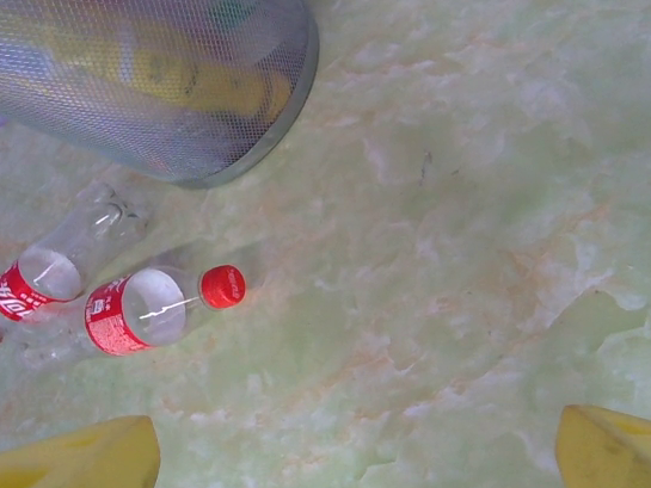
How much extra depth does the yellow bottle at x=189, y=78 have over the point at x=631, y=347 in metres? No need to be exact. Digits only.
0.09
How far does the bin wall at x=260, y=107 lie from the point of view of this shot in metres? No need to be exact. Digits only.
0.37
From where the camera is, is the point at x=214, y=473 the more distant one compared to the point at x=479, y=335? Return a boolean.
True
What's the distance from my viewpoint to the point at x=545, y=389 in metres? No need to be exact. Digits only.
0.24
